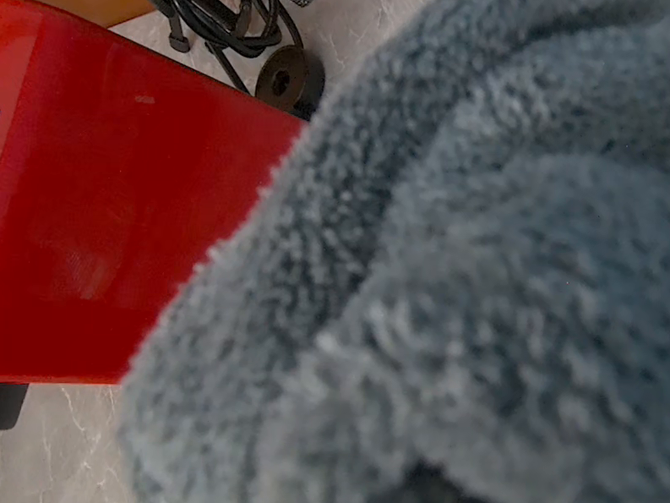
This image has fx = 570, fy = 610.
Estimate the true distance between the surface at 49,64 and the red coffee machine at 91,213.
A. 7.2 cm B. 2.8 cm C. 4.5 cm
A
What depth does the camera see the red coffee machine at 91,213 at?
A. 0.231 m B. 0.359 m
B
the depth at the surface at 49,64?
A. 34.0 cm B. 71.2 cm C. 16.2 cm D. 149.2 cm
A
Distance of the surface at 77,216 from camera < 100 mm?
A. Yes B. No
B
